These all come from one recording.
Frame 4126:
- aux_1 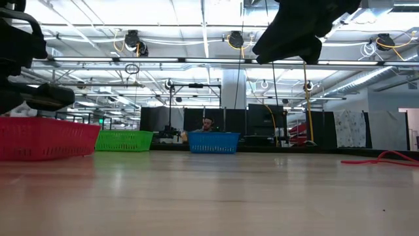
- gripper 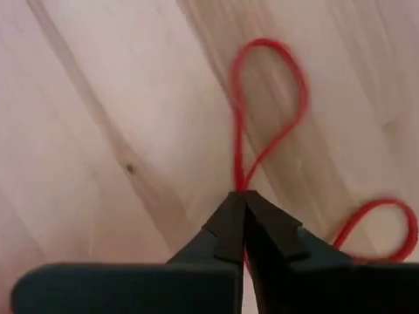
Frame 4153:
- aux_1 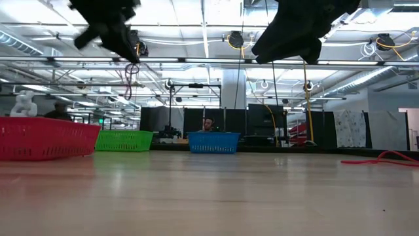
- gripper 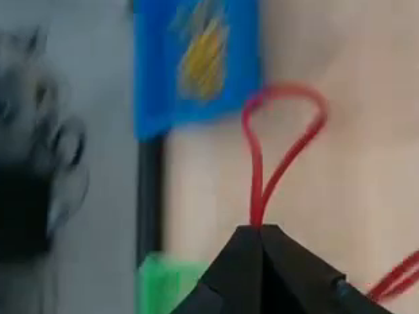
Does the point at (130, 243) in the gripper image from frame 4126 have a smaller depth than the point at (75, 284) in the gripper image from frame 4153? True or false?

true

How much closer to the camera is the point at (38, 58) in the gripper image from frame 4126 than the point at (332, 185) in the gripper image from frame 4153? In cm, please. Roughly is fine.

21

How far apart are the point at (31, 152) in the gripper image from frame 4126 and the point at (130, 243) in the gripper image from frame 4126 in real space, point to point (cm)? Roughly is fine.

5

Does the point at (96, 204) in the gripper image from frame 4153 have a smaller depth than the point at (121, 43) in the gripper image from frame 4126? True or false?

false

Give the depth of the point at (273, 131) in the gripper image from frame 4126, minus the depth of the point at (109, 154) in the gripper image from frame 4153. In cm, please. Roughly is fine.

-196

